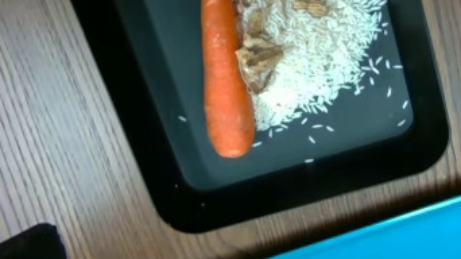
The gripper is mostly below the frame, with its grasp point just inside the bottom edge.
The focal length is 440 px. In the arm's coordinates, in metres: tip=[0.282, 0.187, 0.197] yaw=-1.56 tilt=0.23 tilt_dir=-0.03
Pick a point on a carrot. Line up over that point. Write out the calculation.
Carrot: at (228, 107)
Where the gripper would land: (270, 84)
Error right in the picture ≈ -0.025 m
Error up in the picture ≈ -0.013 m
Picture right, in the arm's axes = (cos(yaw), sin(yaw)) = (cos(-1.56), sin(-1.56)) = (0.011, -1.000)
Picture up, in the arm's axes = (-sin(yaw), cos(yaw)) = (1.000, 0.011)
Move = error right * picture right + error up * picture up = -0.025 * (0.011, -1.000) + (-0.013) * (1.000, 0.011) = (-0.013, 0.025) m
Goal = tip + move = (0.282, 0.187) + (-0.013, 0.025) = (0.269, 0.212) m
Length of the move = sqrt((-0.013)^2 + 0.025^2) = 0.028 m
Lined up already (within 0.02 m)? 0.028 >= 0.02, so no
